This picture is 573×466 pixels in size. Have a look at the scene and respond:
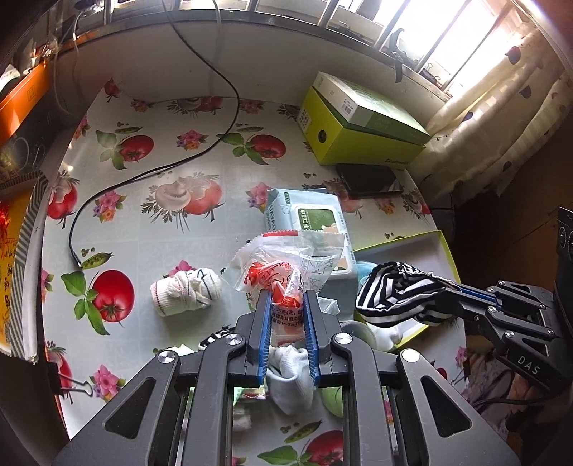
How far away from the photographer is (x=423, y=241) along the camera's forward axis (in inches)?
15.75

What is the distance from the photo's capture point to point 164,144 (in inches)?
12.58

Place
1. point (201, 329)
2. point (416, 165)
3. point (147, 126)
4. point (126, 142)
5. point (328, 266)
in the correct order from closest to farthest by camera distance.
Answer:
point (328, 266), point (201, 329), point (126, 142), point (147, 126), point (416, 165)

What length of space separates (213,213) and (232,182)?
6.2cm

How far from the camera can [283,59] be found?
0.332m

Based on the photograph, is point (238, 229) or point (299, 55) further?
point (299, 55)

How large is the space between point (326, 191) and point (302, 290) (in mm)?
287

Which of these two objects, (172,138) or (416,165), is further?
(416,165)

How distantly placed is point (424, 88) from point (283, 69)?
1.301 feet

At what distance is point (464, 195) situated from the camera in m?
0.727

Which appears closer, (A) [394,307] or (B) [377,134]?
(A) [394,307]

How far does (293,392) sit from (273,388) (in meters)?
0.024

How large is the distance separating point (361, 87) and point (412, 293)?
0.426 metres

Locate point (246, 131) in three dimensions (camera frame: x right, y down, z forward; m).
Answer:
(-0.074, -0.211, 0.385)

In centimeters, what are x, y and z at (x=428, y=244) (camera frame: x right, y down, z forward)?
(31.0, 0.9, 40.3)

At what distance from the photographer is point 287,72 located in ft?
1.197

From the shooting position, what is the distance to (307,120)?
402 millimetres

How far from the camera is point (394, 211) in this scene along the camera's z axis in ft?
1.357

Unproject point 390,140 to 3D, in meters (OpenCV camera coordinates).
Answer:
(0.210, -0.200, 0.371)

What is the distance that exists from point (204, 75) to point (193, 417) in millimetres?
498

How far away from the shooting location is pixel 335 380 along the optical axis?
0.065m

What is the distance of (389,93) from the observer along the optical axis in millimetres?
429

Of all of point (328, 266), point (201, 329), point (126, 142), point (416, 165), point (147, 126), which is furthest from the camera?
point (416, 165)
